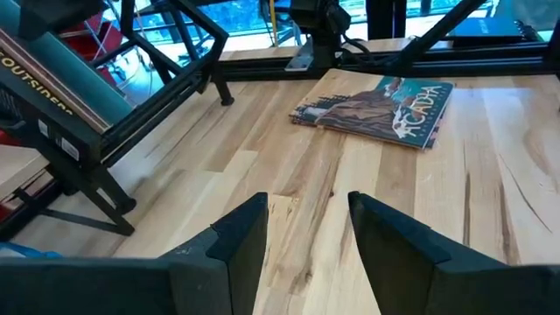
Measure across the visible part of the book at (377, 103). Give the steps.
True size ≈ 21.9 cm
Edges: (311, 90), (442, 117)
Apparent size = √((442 − 311)² + (117 − 90)²) = 134 px
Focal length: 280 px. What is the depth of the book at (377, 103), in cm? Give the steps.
Depth = focal length × true size / apparent size = 280 × 21.9 / 134 = 45.8 cm
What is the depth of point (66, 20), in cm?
31.3
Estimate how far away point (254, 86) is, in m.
0.612
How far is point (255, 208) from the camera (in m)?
0.091
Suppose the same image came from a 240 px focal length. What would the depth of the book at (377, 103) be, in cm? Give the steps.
Depth = focal length × true size / apparent size = 240 × 21.9 / 134 = 39.2 cm
